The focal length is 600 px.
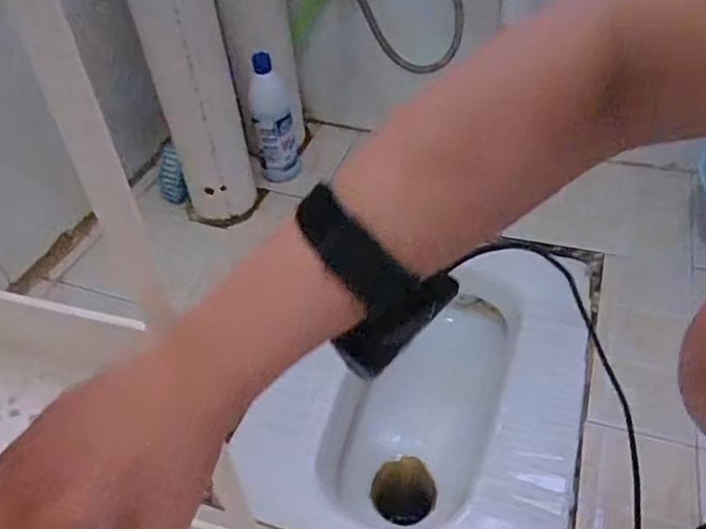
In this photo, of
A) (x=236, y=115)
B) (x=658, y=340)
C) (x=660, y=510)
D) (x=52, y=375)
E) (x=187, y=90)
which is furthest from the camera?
(x=236, y=115)

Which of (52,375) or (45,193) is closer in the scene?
(52,375)

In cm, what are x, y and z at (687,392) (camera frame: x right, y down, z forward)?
(20.0, 7.7, 34.9)

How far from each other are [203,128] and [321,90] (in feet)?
1.227

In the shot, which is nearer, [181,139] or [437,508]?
[437,508]

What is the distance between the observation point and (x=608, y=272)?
0.861 m

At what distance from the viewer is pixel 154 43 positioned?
2.650 ft

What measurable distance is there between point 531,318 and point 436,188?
592mm

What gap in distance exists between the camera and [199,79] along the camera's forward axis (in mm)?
840

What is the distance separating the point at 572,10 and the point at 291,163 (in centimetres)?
51.1

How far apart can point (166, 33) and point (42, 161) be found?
31.2 centimetres

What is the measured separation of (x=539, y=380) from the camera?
758mm

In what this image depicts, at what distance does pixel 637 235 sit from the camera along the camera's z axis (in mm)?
851

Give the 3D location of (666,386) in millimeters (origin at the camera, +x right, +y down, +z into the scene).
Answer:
(375, 146, 700)

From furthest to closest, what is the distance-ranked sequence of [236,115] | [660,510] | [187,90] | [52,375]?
[236,115] > [187,90] > [660,510] > [52,375]

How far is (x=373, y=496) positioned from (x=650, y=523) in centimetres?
34.4

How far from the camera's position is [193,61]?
0.816m

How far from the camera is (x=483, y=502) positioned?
26.10 inches

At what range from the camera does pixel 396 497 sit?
31.20 inches

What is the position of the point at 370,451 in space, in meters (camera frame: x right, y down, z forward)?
(0.025, 0.259, 0.820)

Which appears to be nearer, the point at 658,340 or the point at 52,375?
the point at 52,375

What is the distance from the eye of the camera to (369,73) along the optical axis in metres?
1.103

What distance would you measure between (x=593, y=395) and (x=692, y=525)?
7.01 inches
